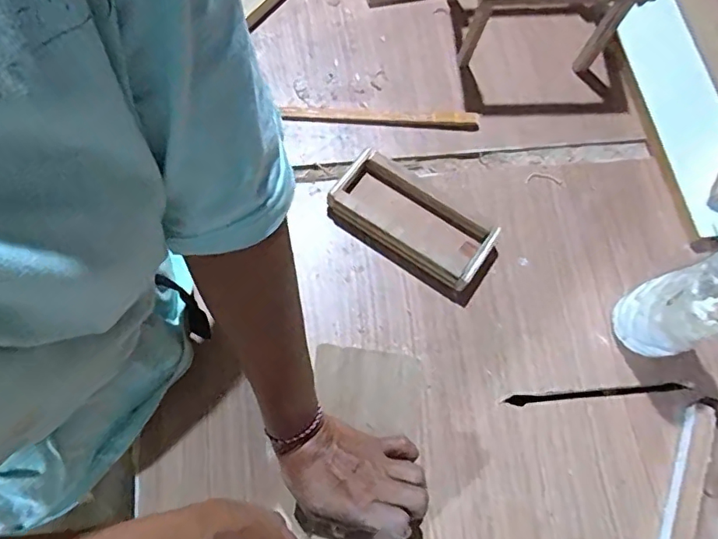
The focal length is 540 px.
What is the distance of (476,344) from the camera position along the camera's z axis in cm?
53.0

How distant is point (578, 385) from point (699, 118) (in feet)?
1.06

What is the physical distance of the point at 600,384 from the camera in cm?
52.6

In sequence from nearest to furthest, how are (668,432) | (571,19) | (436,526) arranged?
(436,526) < (668,432) < (571,19)

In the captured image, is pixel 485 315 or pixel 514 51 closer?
pixel 485 315

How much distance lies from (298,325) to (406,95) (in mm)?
346

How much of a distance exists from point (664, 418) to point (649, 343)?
2.90 inches

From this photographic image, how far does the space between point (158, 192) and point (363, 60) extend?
0.45 metres

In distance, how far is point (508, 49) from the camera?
2.324ft

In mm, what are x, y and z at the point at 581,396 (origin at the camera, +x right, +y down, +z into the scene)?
(202, 117, 521)

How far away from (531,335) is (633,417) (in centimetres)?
11.3

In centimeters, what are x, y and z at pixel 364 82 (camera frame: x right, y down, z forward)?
(0.4, -21.1, 62.3)

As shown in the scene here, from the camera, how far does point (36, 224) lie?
18.8 centimetres

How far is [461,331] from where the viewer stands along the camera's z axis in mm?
532

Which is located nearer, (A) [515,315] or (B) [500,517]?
(B) [500,517]

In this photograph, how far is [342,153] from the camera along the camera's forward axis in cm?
59.1

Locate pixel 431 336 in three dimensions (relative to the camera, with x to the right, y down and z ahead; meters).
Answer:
(0.067, 0.064, 0.528)

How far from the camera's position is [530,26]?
0.69 metres

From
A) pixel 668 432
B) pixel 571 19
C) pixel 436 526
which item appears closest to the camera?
pixel 436 526

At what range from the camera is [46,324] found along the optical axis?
21.8 centimetres

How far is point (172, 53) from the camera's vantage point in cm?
20.7

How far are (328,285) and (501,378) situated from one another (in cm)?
18.5

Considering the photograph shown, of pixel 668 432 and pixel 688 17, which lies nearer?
pixel 668 432
